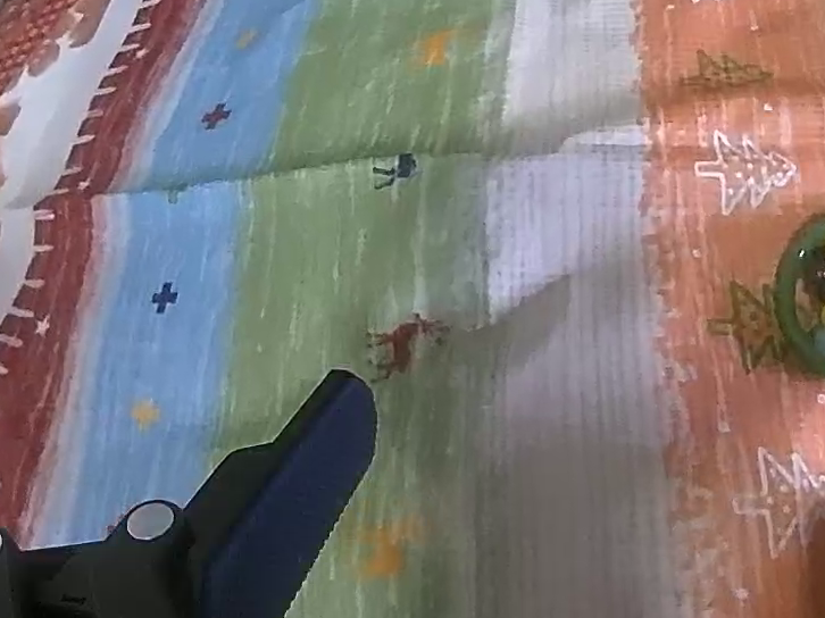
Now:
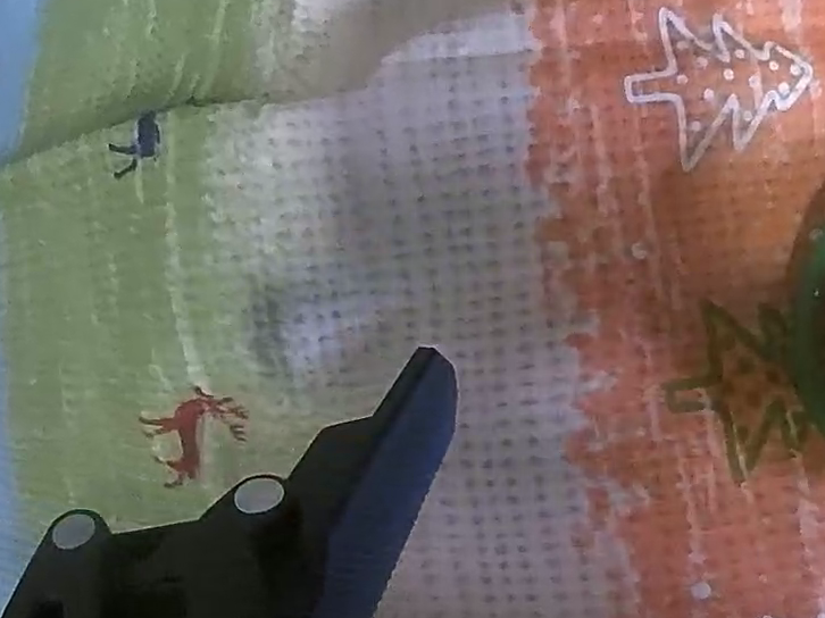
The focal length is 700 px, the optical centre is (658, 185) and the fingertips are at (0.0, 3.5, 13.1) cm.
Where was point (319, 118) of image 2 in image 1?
[528, 165]
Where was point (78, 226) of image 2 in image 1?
[334, 214]
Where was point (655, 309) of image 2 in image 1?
[704, 281]
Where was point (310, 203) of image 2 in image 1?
[516, 211]
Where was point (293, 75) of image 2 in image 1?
[506, 143]
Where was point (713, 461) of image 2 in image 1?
[733, 360]
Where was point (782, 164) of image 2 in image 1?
[777, 215]
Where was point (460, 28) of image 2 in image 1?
[608, 130]
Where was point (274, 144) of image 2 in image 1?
[500, 175]
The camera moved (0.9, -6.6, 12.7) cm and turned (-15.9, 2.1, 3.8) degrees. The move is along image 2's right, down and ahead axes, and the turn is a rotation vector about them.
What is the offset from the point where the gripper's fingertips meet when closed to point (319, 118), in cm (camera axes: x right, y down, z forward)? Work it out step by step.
In image 1: (528, 165)
Lens distortion: too large to triangulate
Depth ~ 14.5 cm
Right of the camera ~ -7.7 cm
Down from the camera ~ -1.5 cm
Offset = (right, down, depth) - fingertips = (-7.7, -1.5, 14.5) - (0.0, 3.5, 13.1) = (-7.7, -5.0, 1.4) cm
Between the fingers? no
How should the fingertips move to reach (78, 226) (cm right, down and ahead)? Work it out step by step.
In image 1: (334, 214)
Lens distortion: too large to triangulate
Depth ~ 14.6 cm
Right of the camera ~ -16.3 cm
Down from the camera ~ 1.2 cm
Offset = (right, down, depth) - fingertips = (-16.3, 1.2, 14.6) - (0.0, 3.5, 13.1) = (-16.3, -2.3, 1.5) cm
Between the fingers? no
